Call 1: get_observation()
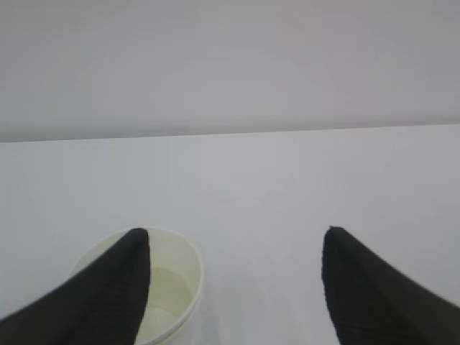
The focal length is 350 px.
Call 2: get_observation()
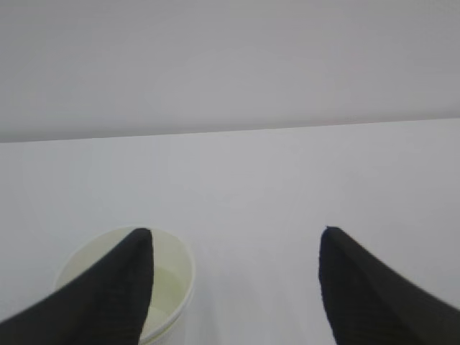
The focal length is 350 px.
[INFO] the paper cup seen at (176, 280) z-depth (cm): 21.0
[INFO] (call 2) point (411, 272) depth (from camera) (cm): 29.8
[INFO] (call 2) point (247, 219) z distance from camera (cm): 34.3
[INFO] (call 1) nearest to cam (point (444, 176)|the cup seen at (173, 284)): cup seen at (173, 284)
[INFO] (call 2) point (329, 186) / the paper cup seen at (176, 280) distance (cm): 23.7
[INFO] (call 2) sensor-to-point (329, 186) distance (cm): 39.5
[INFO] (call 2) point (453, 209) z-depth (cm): 37.0
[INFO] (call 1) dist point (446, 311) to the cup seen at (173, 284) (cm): 17.3
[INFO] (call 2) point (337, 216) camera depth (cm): 35.2
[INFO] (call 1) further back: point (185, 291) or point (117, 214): point (117, 214)
